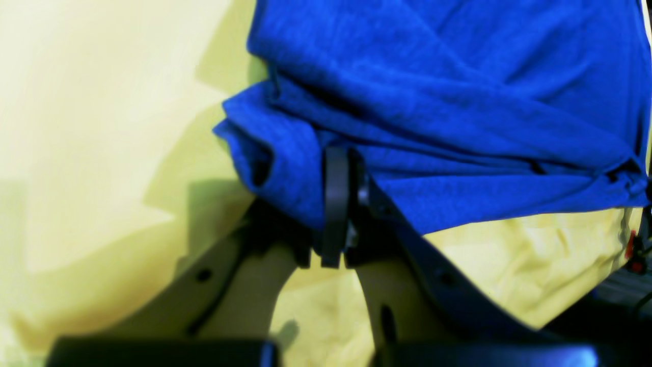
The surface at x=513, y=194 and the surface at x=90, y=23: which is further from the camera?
The surface at x=513, y=194
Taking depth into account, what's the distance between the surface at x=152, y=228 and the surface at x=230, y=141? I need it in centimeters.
4.0 cm
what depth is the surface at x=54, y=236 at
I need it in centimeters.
8.2 cm
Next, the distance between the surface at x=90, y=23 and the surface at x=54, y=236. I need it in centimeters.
6.4 cm
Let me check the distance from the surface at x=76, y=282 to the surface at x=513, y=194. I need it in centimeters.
23.2 cm
